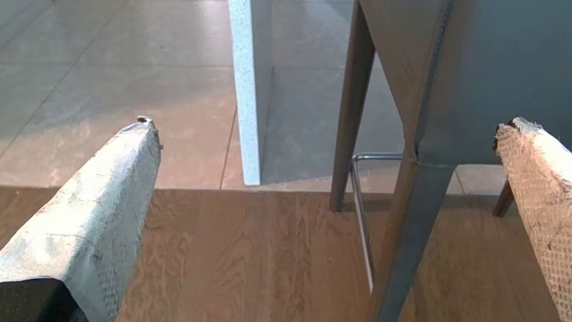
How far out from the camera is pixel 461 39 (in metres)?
0.298

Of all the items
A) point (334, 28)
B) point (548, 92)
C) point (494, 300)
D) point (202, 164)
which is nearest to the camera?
point (548, 92)

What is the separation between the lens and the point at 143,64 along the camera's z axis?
1552 millimetres

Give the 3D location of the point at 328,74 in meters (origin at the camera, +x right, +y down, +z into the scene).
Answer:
(0.145, -0.294, 1.499)

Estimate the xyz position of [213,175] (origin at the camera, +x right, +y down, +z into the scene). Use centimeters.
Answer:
(-18.3, 3.7, 113.0)

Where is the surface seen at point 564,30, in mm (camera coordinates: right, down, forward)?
(187, -87, 290)

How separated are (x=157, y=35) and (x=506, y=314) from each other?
4.912 feet

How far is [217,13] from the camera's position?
1.876 m

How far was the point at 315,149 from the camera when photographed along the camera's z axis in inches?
47.77

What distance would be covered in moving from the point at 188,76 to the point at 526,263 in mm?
1131

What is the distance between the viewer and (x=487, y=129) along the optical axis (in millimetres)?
350

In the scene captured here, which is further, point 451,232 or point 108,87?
point 108,87

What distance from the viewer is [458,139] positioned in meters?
0.357

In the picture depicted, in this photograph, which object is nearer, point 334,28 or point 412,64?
point 412,64

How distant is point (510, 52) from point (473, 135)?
0.251 feet

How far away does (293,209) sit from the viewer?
1048 millimetres

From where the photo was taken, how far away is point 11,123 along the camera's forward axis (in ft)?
4.218

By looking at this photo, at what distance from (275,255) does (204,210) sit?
21.0 cm

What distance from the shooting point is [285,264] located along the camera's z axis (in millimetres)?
936

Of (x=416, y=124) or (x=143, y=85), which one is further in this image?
(x=143, y=85)

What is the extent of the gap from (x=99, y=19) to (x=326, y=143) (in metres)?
1.201

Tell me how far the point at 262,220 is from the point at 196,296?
22.9 centimetres

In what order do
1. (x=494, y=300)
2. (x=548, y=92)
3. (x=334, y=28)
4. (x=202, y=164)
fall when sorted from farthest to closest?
(x=334, y=28)
(x=202, y=164)
(x=494, y=300)
(x=548, y=92)
